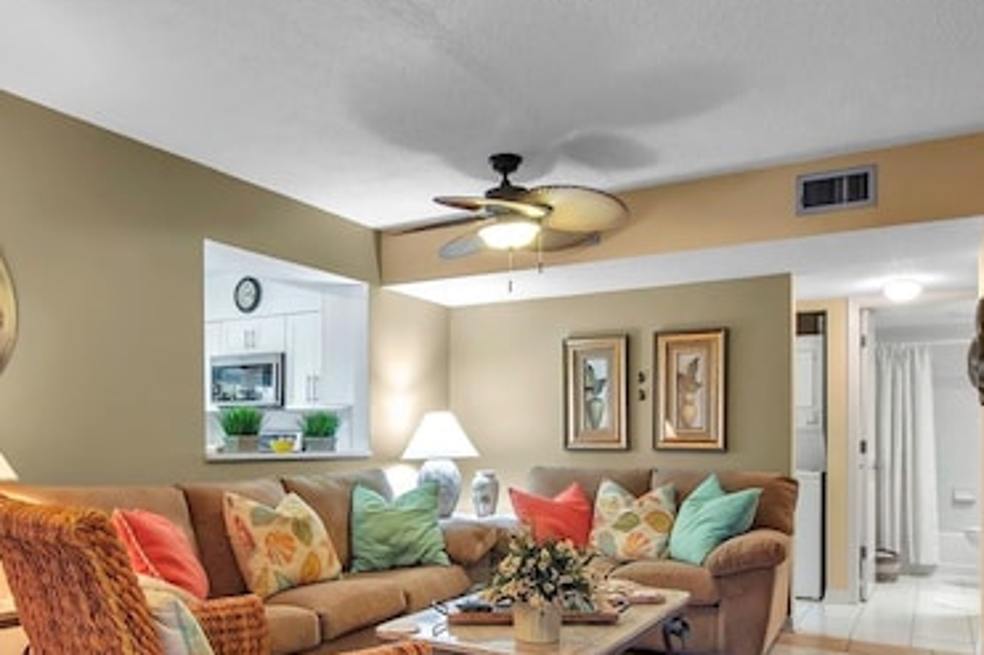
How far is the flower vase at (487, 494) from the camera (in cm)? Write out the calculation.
Edges: (485, 469), (485, 518)
Physical span ≈ 34.0 cm
Span in the image = 518 - 469 = 49 px
Focal length ≈ 780 px
Depth = focal length · physical span / span in the image = 780 · 34.0 / 49 = 541.2 cm
